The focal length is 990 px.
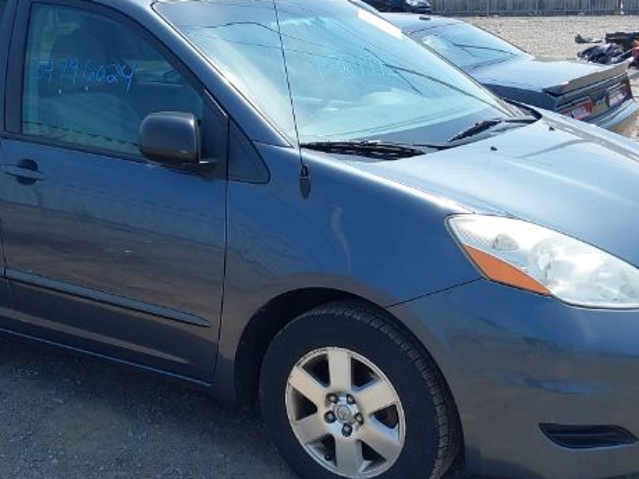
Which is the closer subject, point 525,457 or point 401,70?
point 525,457

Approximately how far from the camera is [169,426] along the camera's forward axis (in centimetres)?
432

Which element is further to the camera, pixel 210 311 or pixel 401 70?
pixel 401 70

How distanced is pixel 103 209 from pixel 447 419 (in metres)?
1.60

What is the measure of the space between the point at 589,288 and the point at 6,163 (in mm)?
2474

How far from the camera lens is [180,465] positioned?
397 cm

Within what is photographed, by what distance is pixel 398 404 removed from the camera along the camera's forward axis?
3.39 metres

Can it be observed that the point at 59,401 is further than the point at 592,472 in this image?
Yes

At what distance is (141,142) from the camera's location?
368 cm

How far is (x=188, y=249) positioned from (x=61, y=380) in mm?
1479

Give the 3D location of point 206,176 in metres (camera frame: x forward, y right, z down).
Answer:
(3.71, -0.42, -0.24)

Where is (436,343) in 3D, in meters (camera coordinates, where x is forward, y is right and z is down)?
(3.27, 0.38, 0.34)

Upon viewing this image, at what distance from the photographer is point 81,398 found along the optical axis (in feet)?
15.1

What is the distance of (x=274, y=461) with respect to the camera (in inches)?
157

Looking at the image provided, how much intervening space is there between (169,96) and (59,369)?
1771 mm

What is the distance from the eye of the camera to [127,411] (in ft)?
14.7

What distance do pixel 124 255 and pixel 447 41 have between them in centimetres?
617

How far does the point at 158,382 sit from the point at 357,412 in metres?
1.58

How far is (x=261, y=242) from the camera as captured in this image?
357cm

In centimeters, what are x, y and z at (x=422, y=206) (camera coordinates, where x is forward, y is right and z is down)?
(337, 34, -11)

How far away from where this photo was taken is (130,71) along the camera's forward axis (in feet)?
13.2
